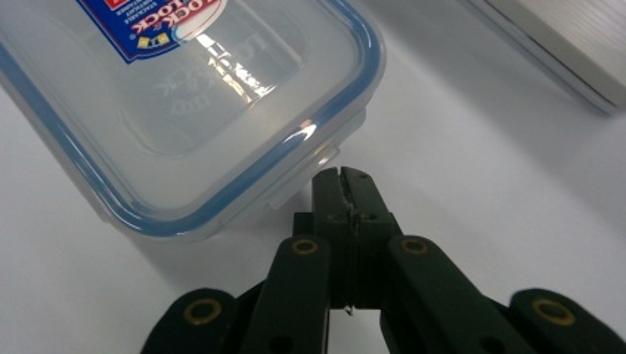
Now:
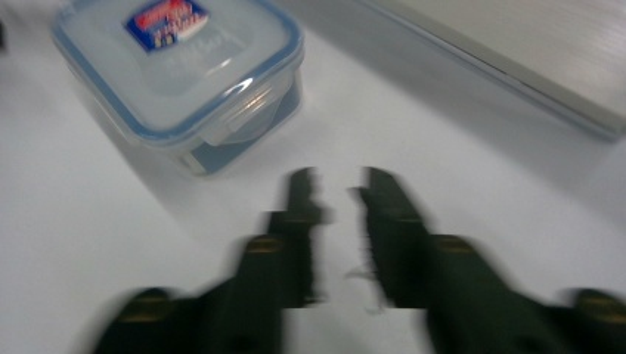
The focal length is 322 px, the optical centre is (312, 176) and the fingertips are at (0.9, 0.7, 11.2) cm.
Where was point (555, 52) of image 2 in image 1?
[575, 0]
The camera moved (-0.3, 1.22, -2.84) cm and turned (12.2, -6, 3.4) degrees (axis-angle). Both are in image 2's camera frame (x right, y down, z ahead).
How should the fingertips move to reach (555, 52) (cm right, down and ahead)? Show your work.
Match in image 1: (575, 0)
Lens distortion: small
With the camera's turn undone = (575, 0) rotated by (-12.2, 6, -3.4) degrees = (597, 54)
Disparity in x = 597 - 555 = 42 px
Pixels from centre = 597 - 312 = 285 px
Depth = (focal length * move right - pixels from centre * move ahead) / disparity = (322 * (-0.3) - 285 * (-2.84)) / 42 = (-96.6 - (-809.4)) / 42 = 712.8 / 42 = 17.0 cm
Right of the camera: about 13.0 cm
Down from the camera: about -6.6 cm
Offset = (right, down, depth) - fingertips = (13.0, -6.6, 17.0) - (0.9, 0.7, 11.2) = (12.1, -7.3, 5.8) cm
Would closing now pinch that exact spot? no
